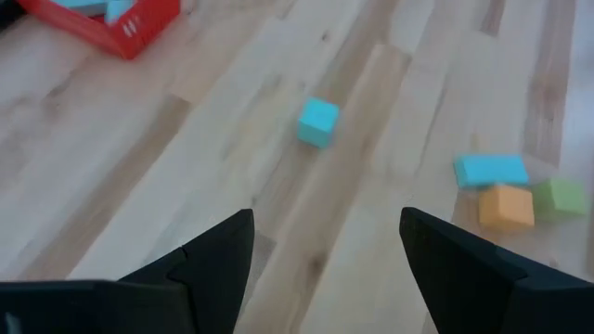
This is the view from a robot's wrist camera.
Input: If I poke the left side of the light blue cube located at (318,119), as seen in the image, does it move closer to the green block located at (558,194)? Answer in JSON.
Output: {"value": "yes"}
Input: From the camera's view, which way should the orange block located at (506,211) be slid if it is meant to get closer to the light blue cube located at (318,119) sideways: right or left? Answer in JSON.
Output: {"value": "left"}
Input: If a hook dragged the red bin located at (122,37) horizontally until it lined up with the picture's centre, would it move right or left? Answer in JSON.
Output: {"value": "right"}
